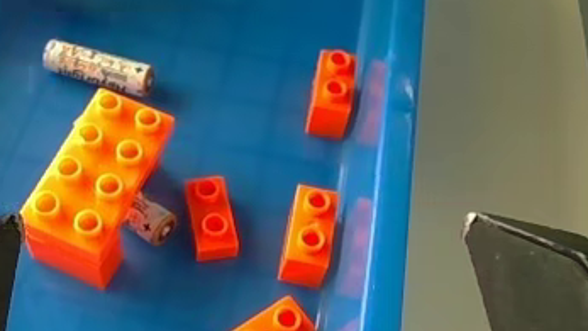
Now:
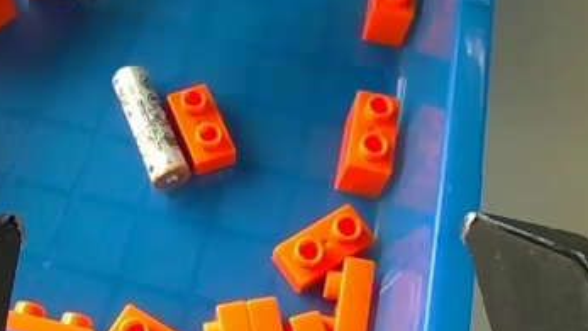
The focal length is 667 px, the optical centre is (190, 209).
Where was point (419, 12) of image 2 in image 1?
[356, 107]
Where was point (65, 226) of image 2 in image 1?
[14, 320]
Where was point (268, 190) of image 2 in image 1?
[213, 282]
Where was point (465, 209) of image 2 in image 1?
[388, 307]
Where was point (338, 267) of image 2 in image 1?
out of view
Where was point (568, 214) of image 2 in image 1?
hidden
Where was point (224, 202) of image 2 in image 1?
[170, 295]
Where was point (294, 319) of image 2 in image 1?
out of view
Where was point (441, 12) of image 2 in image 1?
[372, 111]
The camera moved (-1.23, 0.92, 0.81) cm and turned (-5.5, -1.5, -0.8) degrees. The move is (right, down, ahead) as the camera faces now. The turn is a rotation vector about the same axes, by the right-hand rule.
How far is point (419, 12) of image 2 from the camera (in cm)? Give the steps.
In image 1: (356, 107)
Lens distortion: small
Corrected for the turn = (356, 107) rotated by (5.5, 1.5, 0.8) degrees = (380, 42)
Disparity in x = 380 - 419 = -39 px
Pixels from centre = 380 - 190 = 190 px
Depth = (focal length * move right - pixels from centre * move ahead) / disparity = (667 * (-1.23) - 190 * 0.81) / (-39) = (-820.41 - 153.9) / (-39) = -974.31 / (-39) = 25.0 cm
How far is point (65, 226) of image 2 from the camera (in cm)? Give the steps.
In image 1: (14, 320)
Lens distortion: small
Corrected for the turn = (14, 320) rotated by (5.5, 1.5, 0.8) degrees = (33, 252)
Disparity in x = 33 - 65 = -32 px
Pixels from centre = 33 - 190 = -157 px
Depth = (focal length * move right - pixels from centre * move ahead) / disparity = (667 * (-1.23) - (-157) * 0.81) / (-32) = (-820.41 - (-127.17)) / (-32) = -693.24 / (-32) = 21.7 cm
